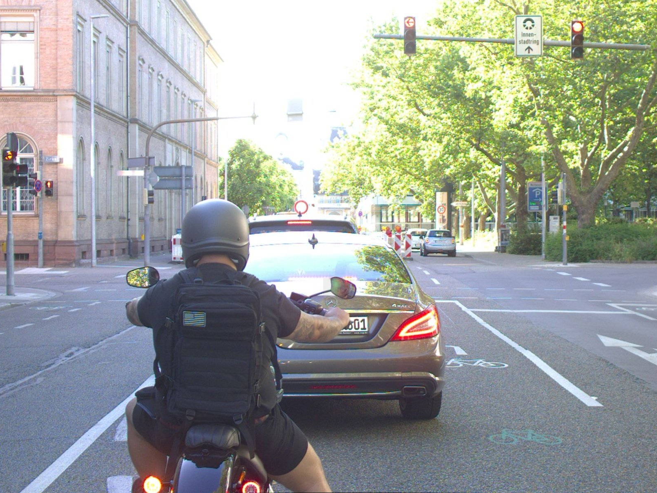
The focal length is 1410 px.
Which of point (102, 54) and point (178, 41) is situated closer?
point (102, 54)

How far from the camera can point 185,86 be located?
74.5m

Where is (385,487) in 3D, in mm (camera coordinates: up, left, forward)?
(-1375, -331, 8106)

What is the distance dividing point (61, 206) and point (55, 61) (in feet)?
16.2

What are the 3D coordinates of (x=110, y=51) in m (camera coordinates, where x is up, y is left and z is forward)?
(7.40, 8.34, 53.92)

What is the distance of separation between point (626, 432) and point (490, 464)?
1.79 metres

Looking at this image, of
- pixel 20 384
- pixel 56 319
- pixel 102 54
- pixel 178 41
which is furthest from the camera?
pixel 178 41

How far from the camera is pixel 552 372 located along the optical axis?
1450 cm

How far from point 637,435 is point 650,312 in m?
15.1

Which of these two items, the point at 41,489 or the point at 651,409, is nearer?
the point at 41,489

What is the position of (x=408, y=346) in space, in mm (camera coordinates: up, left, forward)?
(-691, -556, 9729)

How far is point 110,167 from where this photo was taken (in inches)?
2125

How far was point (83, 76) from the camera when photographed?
4838 cm

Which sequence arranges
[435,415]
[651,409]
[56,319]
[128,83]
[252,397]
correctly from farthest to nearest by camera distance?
[128,83]
[56,319]
[651,409]
[435,415]
[252,397]

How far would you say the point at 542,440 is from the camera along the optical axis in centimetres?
991

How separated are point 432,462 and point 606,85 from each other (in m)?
42.6

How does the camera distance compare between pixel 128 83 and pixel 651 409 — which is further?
pixel 128 83

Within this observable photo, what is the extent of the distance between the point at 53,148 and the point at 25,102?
1.84 metres

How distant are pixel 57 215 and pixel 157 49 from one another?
17629 millimetres

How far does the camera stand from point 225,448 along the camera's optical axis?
4.81m

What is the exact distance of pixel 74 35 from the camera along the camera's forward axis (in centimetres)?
4831

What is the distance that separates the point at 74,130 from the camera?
48397 mm

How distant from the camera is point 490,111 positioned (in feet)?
235
